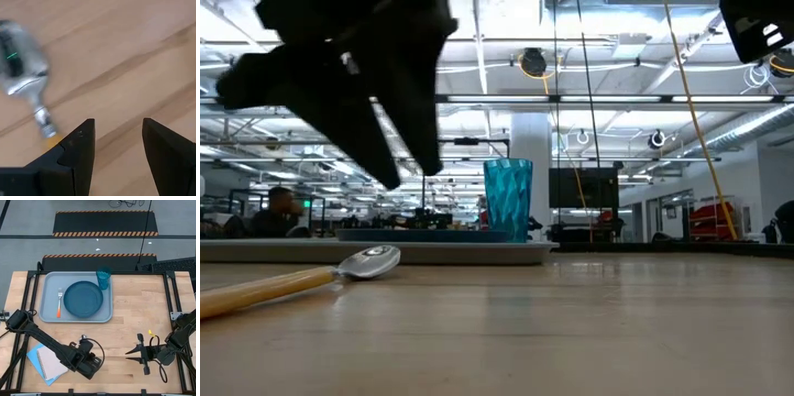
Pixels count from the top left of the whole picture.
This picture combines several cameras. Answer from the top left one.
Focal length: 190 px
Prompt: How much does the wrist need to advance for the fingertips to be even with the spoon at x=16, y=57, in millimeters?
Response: It's 56 millimeters.

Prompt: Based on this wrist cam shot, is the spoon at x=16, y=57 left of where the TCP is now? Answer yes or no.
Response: Yes

